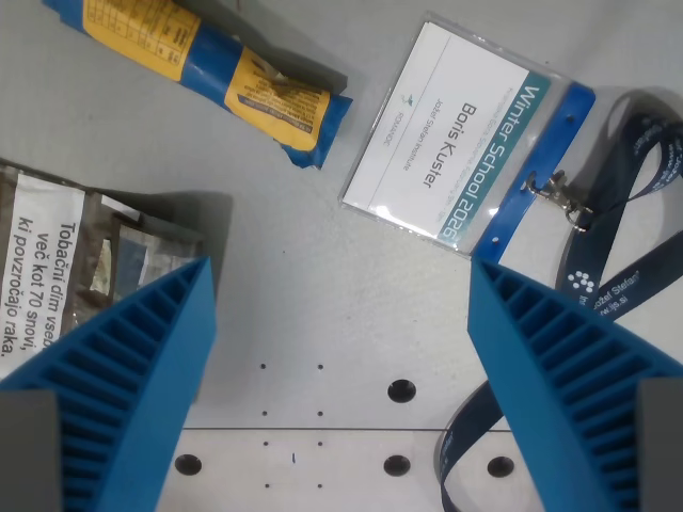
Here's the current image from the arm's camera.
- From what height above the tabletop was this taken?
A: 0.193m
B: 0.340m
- B: 0.340m
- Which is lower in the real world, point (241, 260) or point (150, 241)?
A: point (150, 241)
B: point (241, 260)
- B: point (241, 260)
